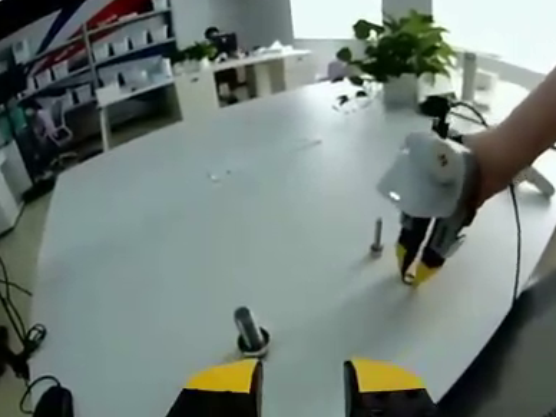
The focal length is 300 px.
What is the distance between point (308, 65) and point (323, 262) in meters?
3.211

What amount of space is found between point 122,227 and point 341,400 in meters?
0.506

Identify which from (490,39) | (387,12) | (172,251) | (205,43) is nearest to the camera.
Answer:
(172,251)

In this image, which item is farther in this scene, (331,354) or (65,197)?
(65,197)

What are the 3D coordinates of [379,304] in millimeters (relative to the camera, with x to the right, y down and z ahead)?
(119, 113, 333)

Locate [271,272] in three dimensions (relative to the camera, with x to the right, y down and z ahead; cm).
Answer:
(-0.9, 8.6, 40.2)

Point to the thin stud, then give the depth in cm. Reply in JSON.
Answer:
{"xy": [379, 237], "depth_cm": 38.9}

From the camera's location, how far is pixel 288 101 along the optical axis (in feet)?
3.801

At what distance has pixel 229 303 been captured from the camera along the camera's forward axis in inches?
14.47

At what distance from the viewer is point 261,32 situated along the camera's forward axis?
471.3cm

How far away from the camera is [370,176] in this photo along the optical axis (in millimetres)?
583

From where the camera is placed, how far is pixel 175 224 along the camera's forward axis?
532 mm

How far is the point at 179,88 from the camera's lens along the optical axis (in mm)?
2759

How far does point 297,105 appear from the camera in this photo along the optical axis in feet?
3.569

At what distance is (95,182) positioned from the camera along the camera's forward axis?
775mm

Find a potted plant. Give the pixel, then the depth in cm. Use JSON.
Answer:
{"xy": [399, 46], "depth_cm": 83.3}

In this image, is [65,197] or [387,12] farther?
[387,12]

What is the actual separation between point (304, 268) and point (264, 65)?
345.3cm

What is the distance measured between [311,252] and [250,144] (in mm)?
462
